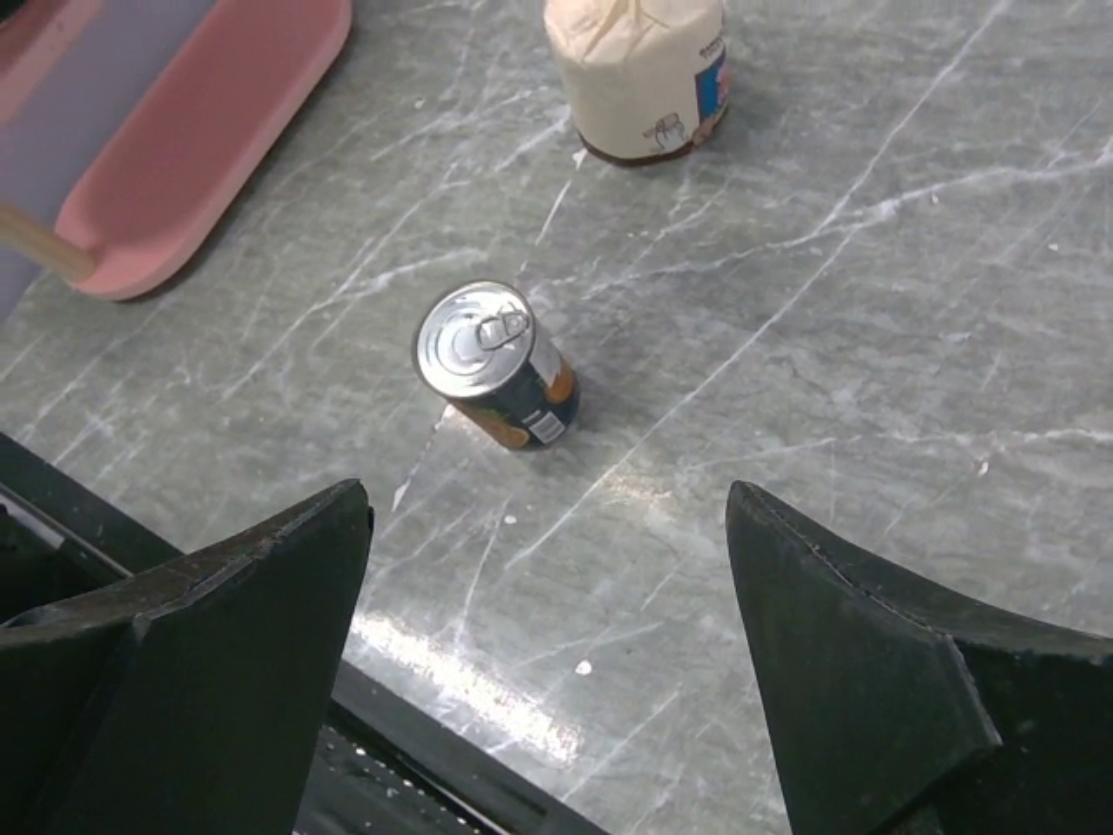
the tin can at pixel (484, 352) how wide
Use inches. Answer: 2.7
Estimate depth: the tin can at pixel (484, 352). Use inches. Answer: 15.2
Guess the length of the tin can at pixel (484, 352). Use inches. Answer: 4.6
